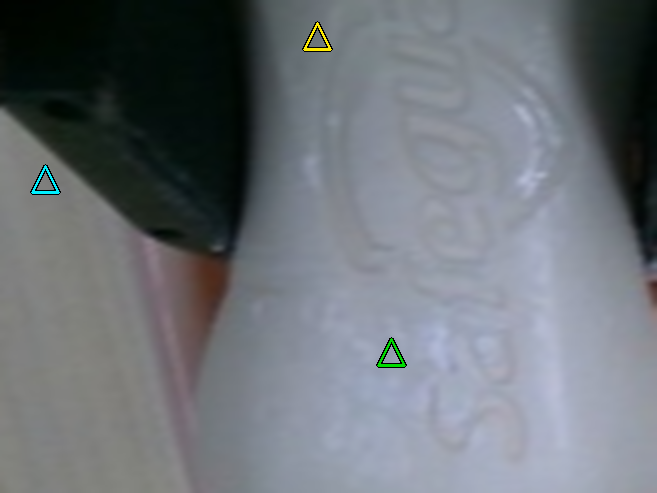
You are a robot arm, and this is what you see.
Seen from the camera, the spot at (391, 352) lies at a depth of 7.5 centimeters.
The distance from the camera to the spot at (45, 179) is 16.9 centimeters.
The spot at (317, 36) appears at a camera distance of 7.5 centimeters.
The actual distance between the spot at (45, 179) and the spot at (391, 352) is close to 10.9 centimeters.
